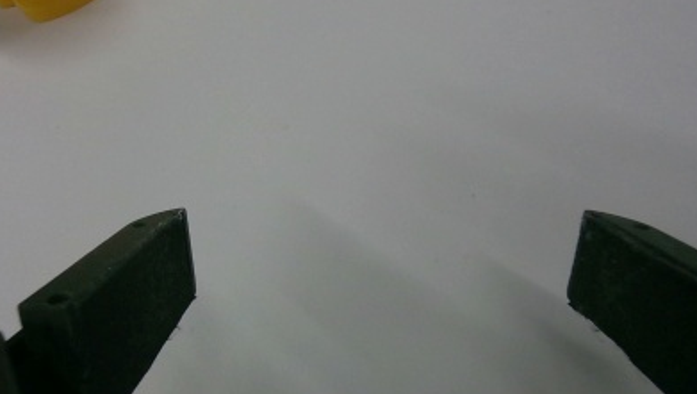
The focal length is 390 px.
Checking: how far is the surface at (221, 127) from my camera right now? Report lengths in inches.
It's about 6.7 inches away.
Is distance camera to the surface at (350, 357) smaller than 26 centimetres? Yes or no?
yes
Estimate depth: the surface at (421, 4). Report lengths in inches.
That's 7.6 inches.
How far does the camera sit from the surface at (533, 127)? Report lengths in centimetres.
About 14.7 centimetres from the camera.
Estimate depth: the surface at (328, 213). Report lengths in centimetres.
About 14.1 centimetres from the camera.
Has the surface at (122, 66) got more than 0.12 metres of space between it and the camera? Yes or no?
yes
